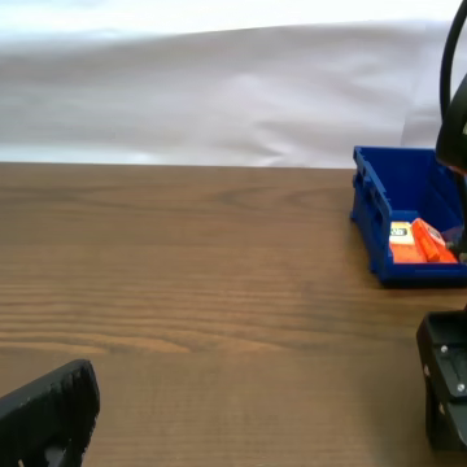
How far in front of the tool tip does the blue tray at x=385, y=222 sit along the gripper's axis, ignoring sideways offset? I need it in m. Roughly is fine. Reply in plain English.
The remaining forward travel before the fingers are even with the blue tray at x=385, y=222 is 0.27m.
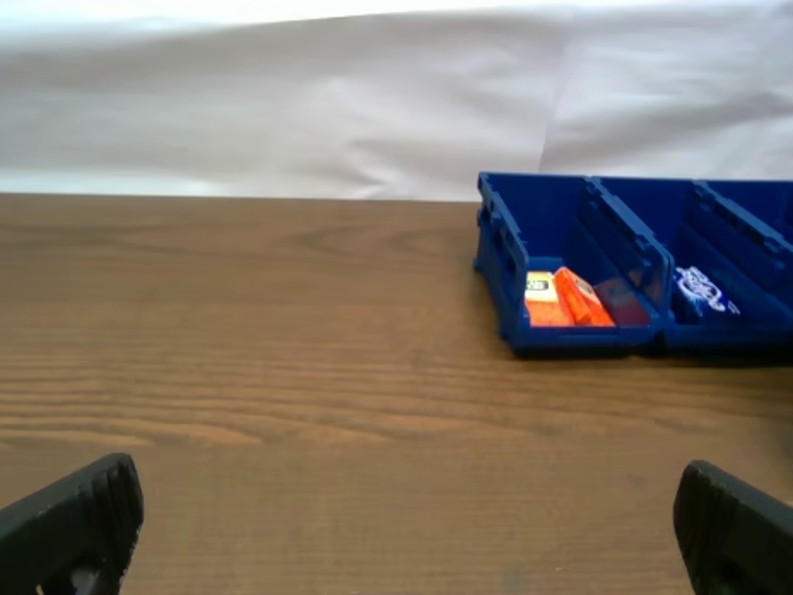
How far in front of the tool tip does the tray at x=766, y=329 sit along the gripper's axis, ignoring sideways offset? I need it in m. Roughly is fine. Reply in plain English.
The remaining forward travel before the fingers are even with the tray at x=766, y=329 is 0.28m.
